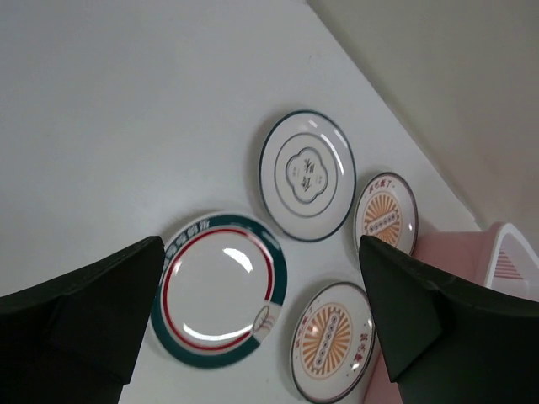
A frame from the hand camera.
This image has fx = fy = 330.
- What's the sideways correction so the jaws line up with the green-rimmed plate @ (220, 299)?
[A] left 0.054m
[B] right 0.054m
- [A]
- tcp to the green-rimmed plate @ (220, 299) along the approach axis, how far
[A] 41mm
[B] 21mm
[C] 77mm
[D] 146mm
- [C]
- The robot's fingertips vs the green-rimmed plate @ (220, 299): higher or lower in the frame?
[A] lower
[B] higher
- [B]
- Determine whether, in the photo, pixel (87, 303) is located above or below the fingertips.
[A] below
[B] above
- [A]
